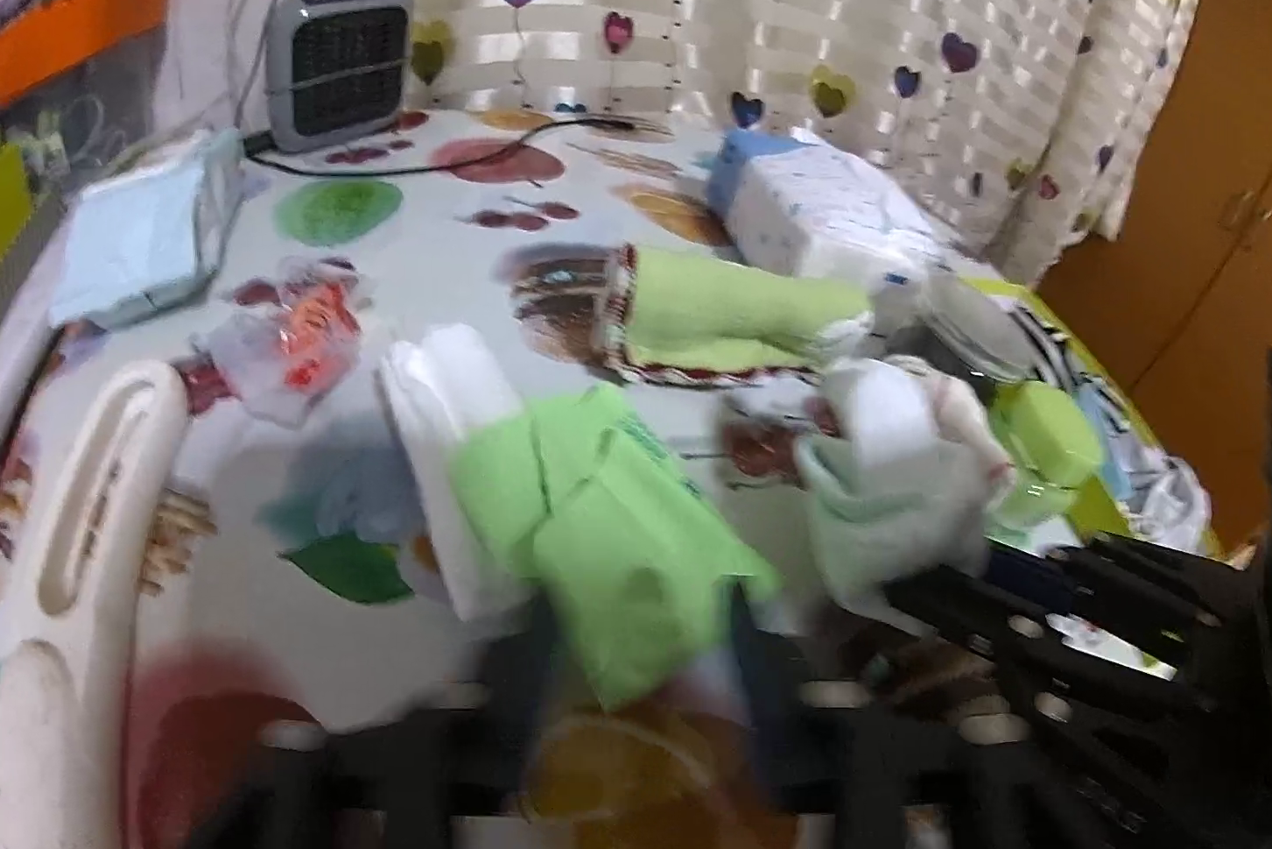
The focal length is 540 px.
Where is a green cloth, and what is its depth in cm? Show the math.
Pixel: (568, 491)
Endpoints: (520, 415), (700, 654)
Span in pixels = sqrt((700 - 520)^2 + (654 - 415)^2) = 299 px
True span: about 8.3 cm
Distance = focal length * true span / span in pixels = 540 * 8.3 / 299 = 15.0 cm
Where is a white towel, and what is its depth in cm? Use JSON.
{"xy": [446, 385], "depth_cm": 16.3}
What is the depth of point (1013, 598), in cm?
11.3
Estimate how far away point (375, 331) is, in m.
0.203
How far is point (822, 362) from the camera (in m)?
0.226
